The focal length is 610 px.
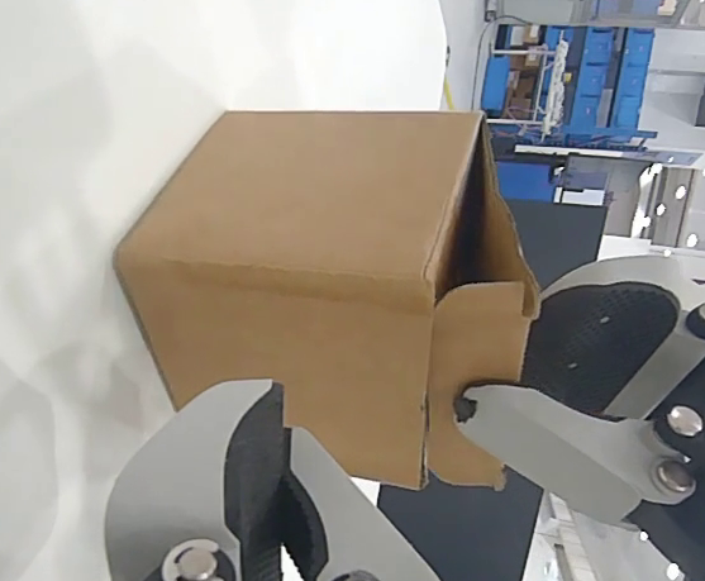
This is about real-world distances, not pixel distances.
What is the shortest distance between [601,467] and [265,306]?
3.77 inches

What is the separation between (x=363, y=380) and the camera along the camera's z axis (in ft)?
0.599

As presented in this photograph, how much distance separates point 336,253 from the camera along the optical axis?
17.1 centimetres

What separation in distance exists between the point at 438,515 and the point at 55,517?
1.104m

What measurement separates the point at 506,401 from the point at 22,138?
127 mm

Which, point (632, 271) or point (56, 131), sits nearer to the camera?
point (56, 131)

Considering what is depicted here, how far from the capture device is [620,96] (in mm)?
7651

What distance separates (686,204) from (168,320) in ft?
32.587

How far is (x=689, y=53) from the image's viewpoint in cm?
779.4

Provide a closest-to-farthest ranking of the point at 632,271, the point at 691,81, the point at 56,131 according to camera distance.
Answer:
the point at 56,131 → the point at 632,271 → the point at 691,81

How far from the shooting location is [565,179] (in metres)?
8.399

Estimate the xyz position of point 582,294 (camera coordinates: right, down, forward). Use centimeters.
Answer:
(5.9, 0.2, 16.8)

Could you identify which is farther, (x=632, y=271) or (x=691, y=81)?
(x=691, y=81)

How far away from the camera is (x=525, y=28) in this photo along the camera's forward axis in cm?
766.3

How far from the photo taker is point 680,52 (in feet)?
25.599

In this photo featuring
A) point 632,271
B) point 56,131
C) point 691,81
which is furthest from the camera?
point 691,81

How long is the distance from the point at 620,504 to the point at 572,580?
380.49 inches

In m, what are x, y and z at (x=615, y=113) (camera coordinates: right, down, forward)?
(2.920, -1.925, 7.705)

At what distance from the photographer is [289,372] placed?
0.188 meters

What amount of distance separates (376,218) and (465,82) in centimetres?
639.4

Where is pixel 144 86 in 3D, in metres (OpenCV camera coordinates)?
(-0.056, -0.054, 0.172)

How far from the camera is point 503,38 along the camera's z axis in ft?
25.332

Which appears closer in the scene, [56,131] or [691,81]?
[56,131]
